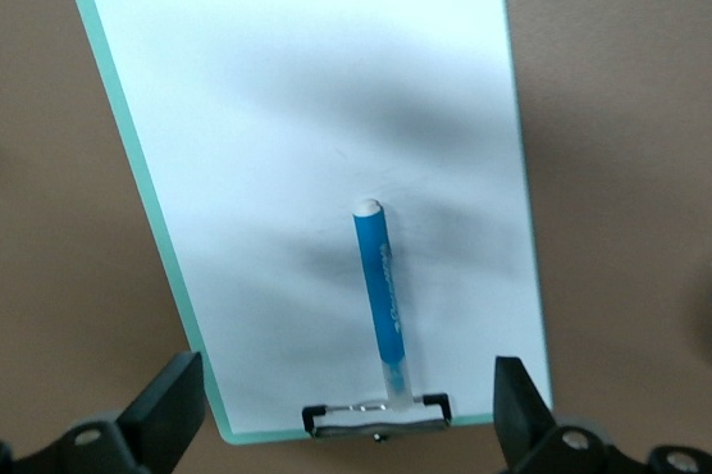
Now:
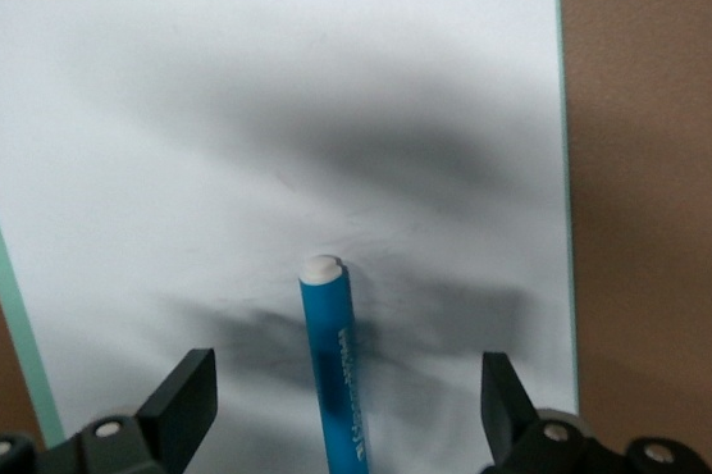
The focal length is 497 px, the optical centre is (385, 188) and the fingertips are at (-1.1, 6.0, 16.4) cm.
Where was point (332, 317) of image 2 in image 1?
[375, 238]
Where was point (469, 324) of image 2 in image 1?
[465, 242]
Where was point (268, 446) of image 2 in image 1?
[335, 329]
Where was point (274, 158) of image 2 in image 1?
[331, 134]
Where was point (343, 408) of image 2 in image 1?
[385, 297]
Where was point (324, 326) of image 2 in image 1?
[370, 244]
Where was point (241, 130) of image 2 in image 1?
[307, 111]
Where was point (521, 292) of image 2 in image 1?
[497, 220]
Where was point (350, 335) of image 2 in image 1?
[387, 249]
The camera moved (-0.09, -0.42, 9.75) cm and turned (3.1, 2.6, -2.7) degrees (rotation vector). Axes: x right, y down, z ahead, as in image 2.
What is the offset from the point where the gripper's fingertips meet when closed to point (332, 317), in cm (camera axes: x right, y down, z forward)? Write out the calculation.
Same point in image 1: (375, 238)
Lens distortion: small
Without the rotation = (375, 238) rotated by (-3.1, -2.6, 2.7) degrees = (349, 264)
Disparity in y = 264 − 317 = -53 px
Pixels from centre = 264 − 188 = 76 px
Depth = (focal length × move down − pixels from centre × move ahead) / disparity = (497 × (-0.42) − 76 × 9.75) / (-53) = (-208.74 − 741) / (-53) = -949.74 / (-53) = 17.9 cm
Right of the camera = (x − centre x) × depth / focal length = (332 − 385) × 17.9 / 497 = -1.9 cm
Down from the camera = (y − centre y) × depth / focal length = (317 − 188) × 17.9 / 497 = 4.6 cm
Offset = (right, down, depth) − fingertips = (-1.9, 4.6, 17.9) − (-1.1, 6.0, 16.4) = (-0.8, -1.4, 1.5) cm
Between the fingers? no
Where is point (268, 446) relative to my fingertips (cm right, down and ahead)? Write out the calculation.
Same point in image 1: (335, 329)
Lens distortion: small
Without the rotation = (335, 329) rotated by (-3.1, -2.6, 2.7) degrees = (304, 356)
Disparity in y = 356 − 446 = -90 px
Pixels from centre = 356 − 188 = 168 px
Depth = (focal length × move down − pixels from centre × move ahead) / disparity = (497 × (-0.42) − 168 × 9.75) / (-90) = (-208.74 − 1638) / (-90) = -1846.74 / (-90) = 20.5 cm
Right of the camera = (x − centre x) × depth / focal length = (268 − 385) × 20.5 / 497 = -4.8 cm
Down from the camera = (y − centre y) × depth / focal length = (446 − 188) × 20.5 / 497 = 10.6 cm
Offset = (right, down, depth) − fingertips = (-4.8, 10.6, 20.5) − (-1.1, 6.0, 16.4) = (-3.7, 4.6, 4.1) cm
Between the fingers? no
